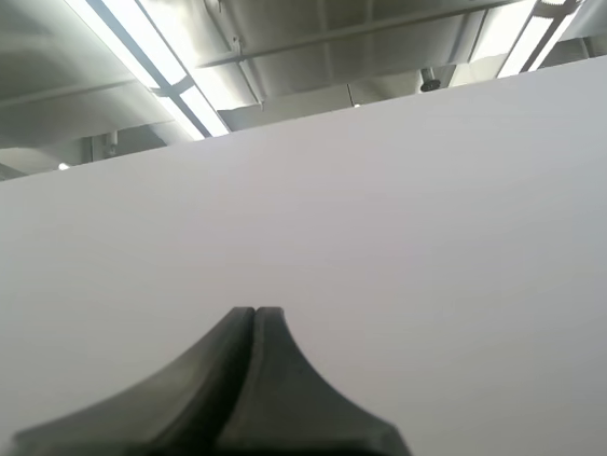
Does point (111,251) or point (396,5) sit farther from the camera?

Looks like point (396,5).

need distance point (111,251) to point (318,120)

Somewhere around 24.5 cm.

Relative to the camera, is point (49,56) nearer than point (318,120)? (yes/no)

No.

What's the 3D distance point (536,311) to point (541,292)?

Around 1.7 cm, point to point.

